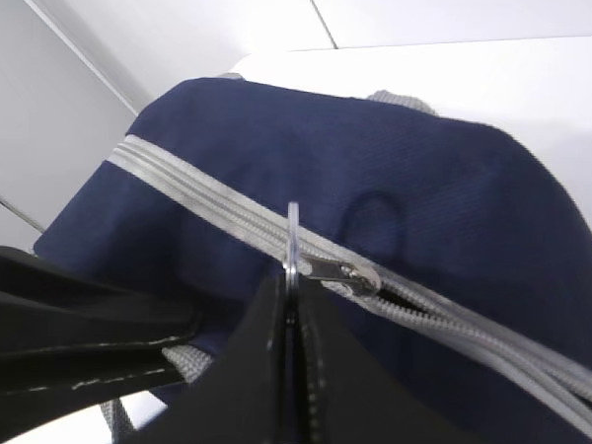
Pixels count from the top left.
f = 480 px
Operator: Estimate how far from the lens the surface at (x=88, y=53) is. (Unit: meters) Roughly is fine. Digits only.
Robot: 1.20
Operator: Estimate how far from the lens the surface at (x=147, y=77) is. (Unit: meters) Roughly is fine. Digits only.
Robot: 1.14
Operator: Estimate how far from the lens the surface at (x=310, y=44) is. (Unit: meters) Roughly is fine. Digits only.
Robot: 0.70
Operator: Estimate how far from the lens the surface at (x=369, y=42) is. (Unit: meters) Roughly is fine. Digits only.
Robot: 0.63
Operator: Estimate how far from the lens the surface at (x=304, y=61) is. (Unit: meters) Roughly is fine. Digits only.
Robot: 0.70
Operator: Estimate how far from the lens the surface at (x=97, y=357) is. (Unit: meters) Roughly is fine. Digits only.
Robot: 0.15
